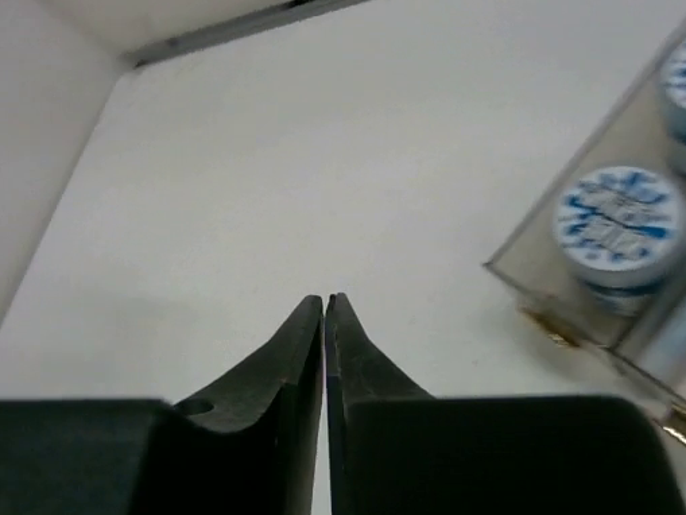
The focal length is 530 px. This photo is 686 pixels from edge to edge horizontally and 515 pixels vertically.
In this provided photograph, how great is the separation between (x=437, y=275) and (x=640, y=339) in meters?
0.156

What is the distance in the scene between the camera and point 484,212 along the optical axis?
0.391 meters

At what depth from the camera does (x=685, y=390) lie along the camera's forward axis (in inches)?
10.87

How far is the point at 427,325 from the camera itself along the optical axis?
1.248ft

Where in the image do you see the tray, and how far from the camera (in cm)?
[545, 286], 33.9 cm

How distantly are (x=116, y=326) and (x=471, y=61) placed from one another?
454mm

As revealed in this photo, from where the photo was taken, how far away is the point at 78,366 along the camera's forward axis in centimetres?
59.5

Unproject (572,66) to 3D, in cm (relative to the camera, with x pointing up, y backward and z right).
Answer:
(14.5, -39.8, 17.5)

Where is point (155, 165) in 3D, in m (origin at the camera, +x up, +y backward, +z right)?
(0.119, -0.681, -0.241)

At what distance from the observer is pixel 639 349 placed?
0.261 m

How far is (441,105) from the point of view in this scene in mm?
455

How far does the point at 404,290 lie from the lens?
40.2 cm

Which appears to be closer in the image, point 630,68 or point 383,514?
point 383,514

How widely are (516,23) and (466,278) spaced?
233mm

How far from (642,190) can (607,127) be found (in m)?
0.121

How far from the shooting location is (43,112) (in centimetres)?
76.2

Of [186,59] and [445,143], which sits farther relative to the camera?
[186,59]

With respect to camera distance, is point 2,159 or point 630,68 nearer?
point 630,68
